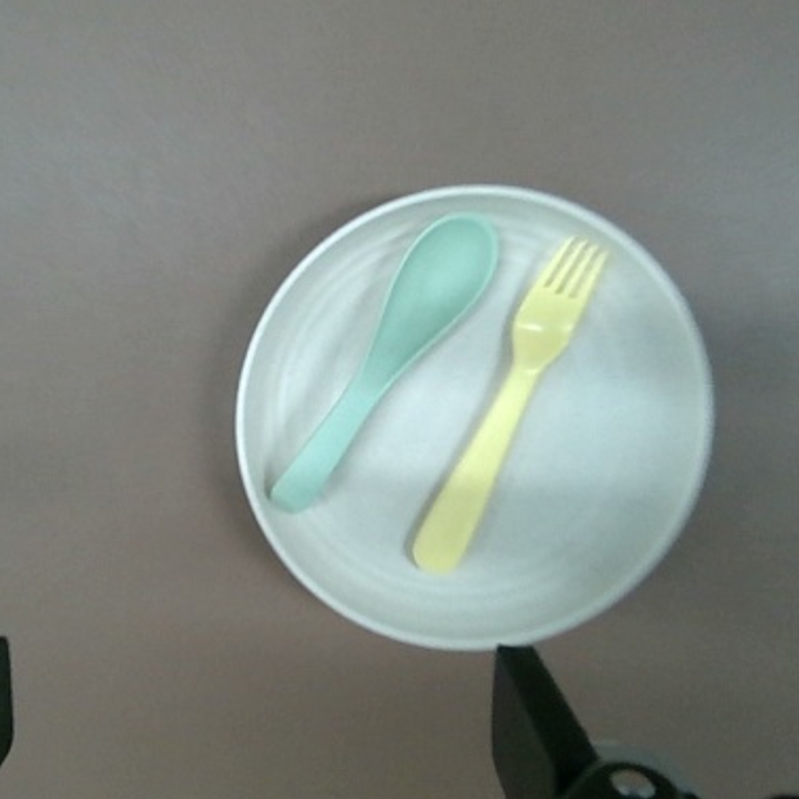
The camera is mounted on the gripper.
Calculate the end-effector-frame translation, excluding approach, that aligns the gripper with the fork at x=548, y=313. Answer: 11.5 centimetres to the right; 7.4 centimetres up
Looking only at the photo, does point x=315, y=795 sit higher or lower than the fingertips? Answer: lower
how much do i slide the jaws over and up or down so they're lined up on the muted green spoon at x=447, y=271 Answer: 6.9 centimetres to the right; 9.2 centimetres up
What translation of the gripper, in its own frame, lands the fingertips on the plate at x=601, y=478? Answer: 14.1 centimetres to the right; 0.2 centimetres up; 19.8 centimetres forward
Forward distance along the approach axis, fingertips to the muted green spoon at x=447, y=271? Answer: approximately 18.7 centimetres
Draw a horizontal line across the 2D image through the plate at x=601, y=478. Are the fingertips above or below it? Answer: below
